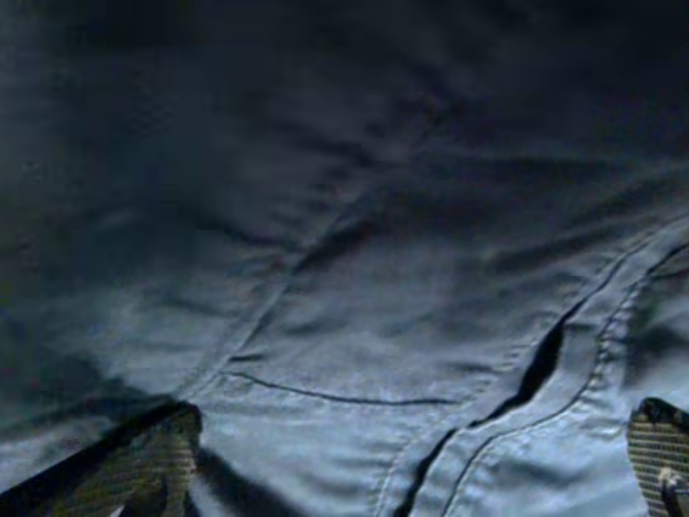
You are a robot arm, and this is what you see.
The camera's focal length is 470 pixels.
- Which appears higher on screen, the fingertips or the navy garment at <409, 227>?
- In the image, the navy garment at <409, 227> appears higher than the fingertips.
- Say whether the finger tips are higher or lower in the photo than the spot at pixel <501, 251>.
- In the photo, the finger tips appear lower than the spot at pixel <501, 251>.
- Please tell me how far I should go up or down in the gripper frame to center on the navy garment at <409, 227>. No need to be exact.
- Move the gripper 4 cm up.
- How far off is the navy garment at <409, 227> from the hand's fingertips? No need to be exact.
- Looks like 4 cm.
